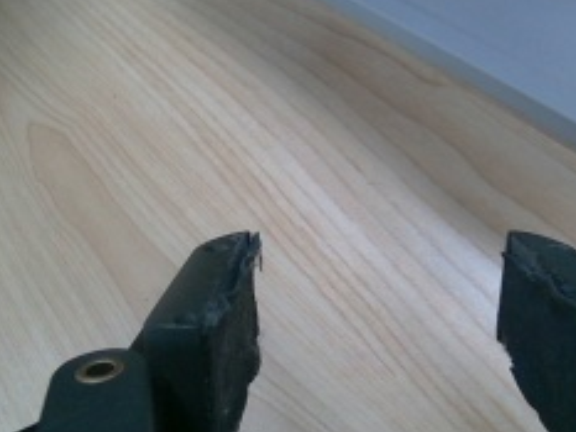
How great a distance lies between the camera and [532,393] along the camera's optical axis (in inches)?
3.36

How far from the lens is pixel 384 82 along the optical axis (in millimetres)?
204

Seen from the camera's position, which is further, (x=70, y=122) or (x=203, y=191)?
(x=70, y=122)

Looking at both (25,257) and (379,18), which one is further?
(25,257)

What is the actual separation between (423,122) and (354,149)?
0.088 feet

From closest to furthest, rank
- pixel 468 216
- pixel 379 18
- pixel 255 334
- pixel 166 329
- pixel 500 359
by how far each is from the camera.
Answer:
pixel 166 329, pixel 255 334, pixel 500 359, pixel 468 216, pixel 379 18

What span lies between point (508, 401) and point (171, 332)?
0.375ft

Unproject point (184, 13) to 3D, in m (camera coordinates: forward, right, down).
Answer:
(0.262, -0.048, -0.095)

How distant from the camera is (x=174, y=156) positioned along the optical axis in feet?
0.755

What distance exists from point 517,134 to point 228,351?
13.6 cm

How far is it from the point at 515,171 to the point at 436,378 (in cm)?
7.2

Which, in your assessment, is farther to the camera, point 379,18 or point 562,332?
point 379,18

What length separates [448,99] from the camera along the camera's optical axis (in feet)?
0.626

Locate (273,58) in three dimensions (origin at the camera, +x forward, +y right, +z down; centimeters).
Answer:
(23.0, -0.6, -6.6)

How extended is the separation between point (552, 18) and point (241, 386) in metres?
0.163

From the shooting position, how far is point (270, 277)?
0.627 ft

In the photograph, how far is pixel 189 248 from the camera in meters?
0.209

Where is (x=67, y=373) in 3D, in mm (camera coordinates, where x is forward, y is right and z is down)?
(70, -28, 20)

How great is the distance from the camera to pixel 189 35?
255mm

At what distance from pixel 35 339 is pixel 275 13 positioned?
0.552ft

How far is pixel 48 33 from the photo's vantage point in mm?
296

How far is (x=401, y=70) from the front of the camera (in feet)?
0.668

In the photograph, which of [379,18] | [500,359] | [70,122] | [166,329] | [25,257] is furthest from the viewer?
[70,122]
